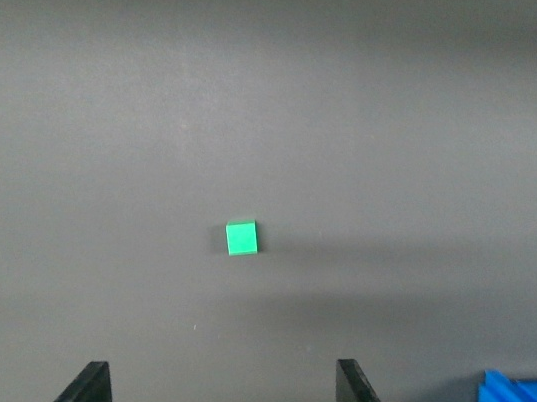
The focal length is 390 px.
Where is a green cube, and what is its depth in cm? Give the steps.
Pixel: (240, 232)
Edge pixels: (240, 221), (243, 254)
Apparent span = √((243 - 240)² + (254 - 221)²) = 33 px
Physical span ≈ 4.2 cm
Distance from the camera = focal length · physical span / apparent span = 390 · 4.2 / 33 = 49.6 cm
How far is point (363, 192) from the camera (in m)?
0.485
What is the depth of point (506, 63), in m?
0.452
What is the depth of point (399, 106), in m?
0.464
